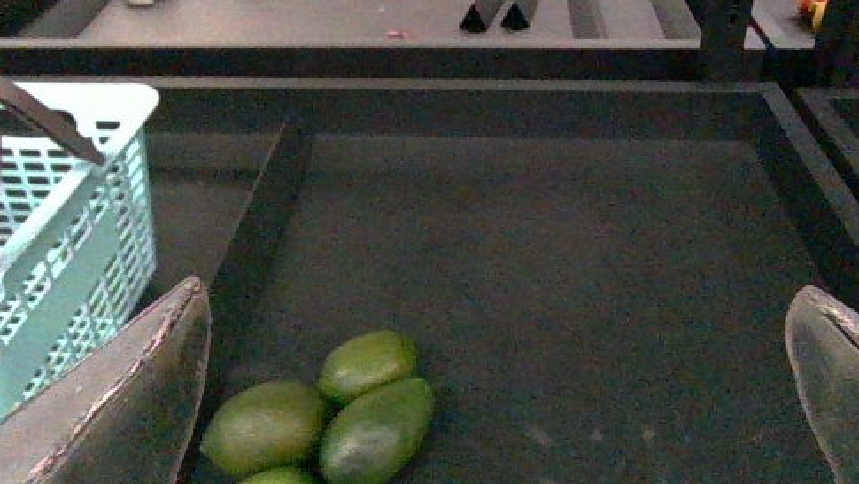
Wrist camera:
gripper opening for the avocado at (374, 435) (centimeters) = 6
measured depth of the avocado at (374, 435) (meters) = 0.50
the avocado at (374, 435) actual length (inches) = 4
